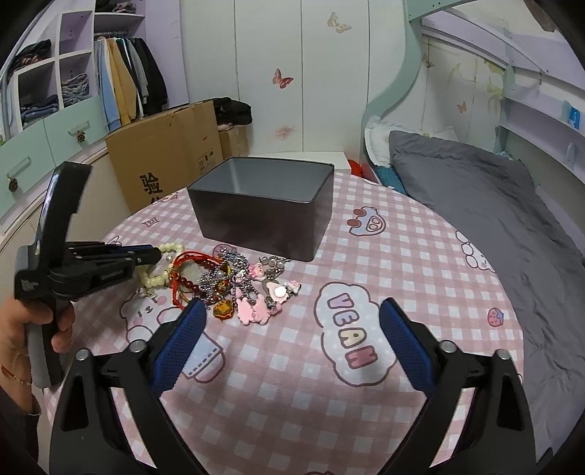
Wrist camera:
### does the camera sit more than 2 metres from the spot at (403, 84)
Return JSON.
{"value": false}

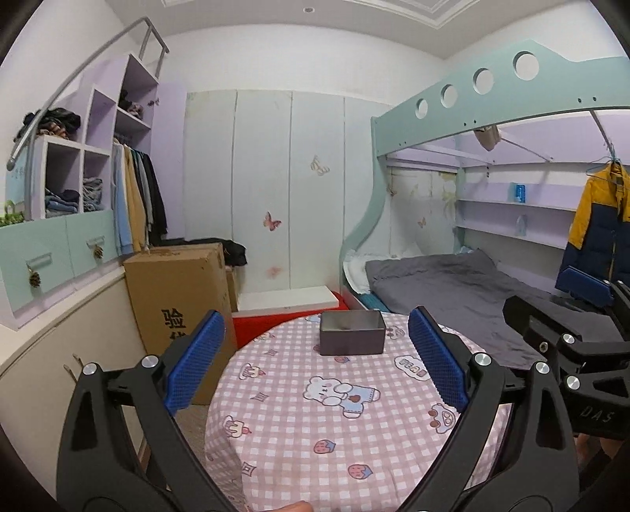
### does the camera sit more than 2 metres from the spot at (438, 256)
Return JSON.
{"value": false}

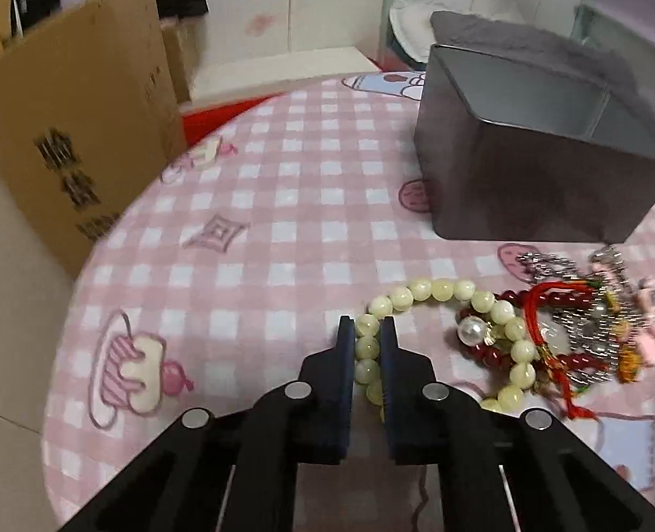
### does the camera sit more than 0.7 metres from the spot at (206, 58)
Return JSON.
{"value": true}

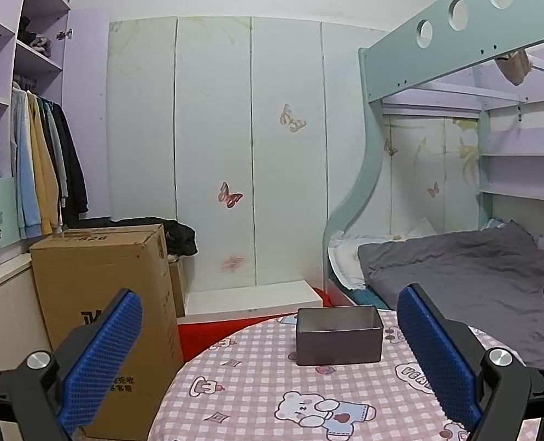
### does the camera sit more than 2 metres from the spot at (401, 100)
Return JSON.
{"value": false}

